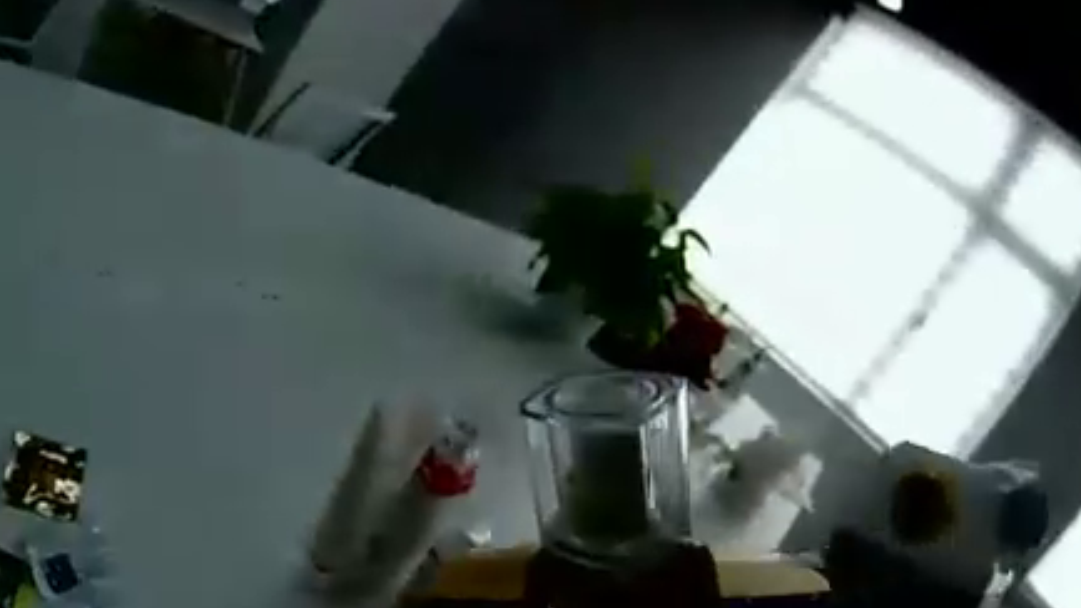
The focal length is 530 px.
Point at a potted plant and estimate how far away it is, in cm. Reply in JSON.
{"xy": [613, 247], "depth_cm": 100.1}
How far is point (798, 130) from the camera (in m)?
2.250
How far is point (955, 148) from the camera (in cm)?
189.9
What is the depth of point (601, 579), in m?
0.104
